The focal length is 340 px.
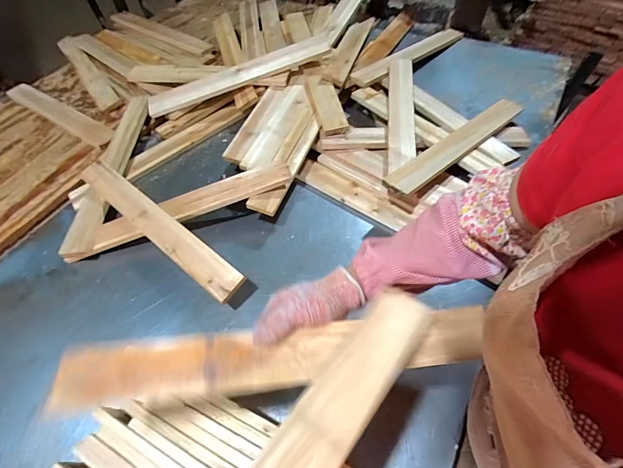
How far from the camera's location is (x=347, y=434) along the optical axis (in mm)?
294

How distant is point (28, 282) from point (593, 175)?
0.87 meters

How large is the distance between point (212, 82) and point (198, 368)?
754 millimetres

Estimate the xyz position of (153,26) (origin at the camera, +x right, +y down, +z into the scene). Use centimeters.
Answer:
(-55.5, -72.8, 118.1)

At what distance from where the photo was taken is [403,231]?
42.8cm

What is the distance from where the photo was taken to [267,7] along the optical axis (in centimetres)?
105.8

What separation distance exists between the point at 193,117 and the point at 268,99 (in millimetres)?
220

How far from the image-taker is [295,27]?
0.96 metres

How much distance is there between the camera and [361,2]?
3.074ft

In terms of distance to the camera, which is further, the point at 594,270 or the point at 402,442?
the point at 402,442

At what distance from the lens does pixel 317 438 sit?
0.947ft

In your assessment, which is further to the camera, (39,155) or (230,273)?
(39,155)

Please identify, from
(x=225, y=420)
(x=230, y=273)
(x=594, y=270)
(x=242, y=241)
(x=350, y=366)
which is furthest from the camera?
(x=242, y=241)

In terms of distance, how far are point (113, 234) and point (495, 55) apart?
1111 millimetres

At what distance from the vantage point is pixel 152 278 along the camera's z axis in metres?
0.65

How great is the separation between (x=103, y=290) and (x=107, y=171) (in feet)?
0.85

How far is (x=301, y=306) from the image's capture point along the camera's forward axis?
371 mm

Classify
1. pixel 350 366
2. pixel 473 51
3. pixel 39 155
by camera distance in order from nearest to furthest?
pixel 350 366 → pixel 39 155 → pixel 473 51

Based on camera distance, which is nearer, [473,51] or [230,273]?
[230,273]

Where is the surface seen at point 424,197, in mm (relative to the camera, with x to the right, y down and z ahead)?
(230, -74, 684)

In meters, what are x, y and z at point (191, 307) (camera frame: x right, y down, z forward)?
(-0.221, 0.135, 0.618)

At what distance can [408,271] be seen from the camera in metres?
0.39

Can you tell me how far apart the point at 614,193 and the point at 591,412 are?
12.7 centimetres
